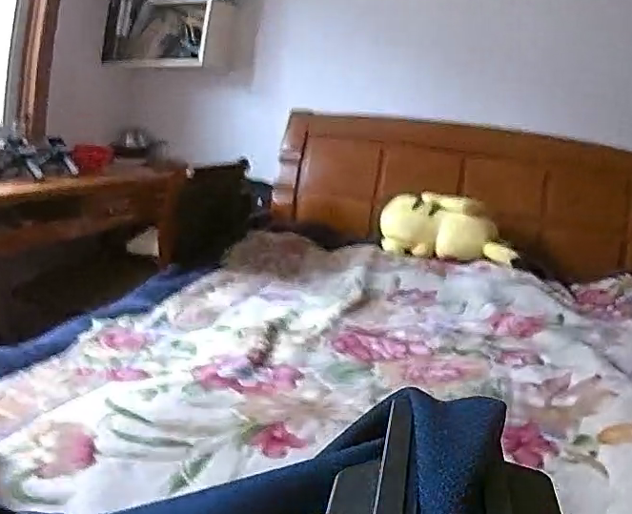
Looking at this photo, is point (199,248) or point (243,104) farther from where the picture was taken?
Answer: point (243,104)
I want to know how far point (356,71) is from the camera. Answer in cm. Just the number.
Answer: 212
How far is point (468,145) away from point (313,223)? Answer in cm. Just the number.
Answer: 60
